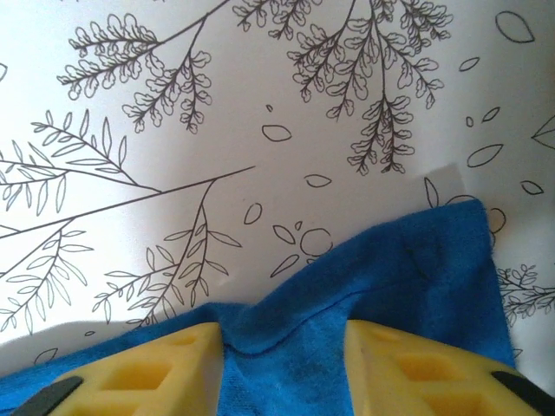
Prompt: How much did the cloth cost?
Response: I can't tell its price from a photo.

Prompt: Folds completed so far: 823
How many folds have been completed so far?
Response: 823 folds

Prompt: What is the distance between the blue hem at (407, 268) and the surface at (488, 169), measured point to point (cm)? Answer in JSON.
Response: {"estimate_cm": 3.1}

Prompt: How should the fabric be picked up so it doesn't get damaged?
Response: Pinch a raised fold gently and lift slowly, without tugging on the stitching.

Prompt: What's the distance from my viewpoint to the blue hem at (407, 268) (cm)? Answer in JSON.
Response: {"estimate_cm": 8.6}

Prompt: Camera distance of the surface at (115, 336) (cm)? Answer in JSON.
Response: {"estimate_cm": 9.6}

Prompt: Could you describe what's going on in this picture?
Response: A piece of blue fabric with a stitched edge lies on a pale surface printed with dark outlines of leafy branches and loose leaves. Two yellow gripper fingers with dark parts reach in from the bottom of the view, over the fabric.

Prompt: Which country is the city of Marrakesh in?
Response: Morocco

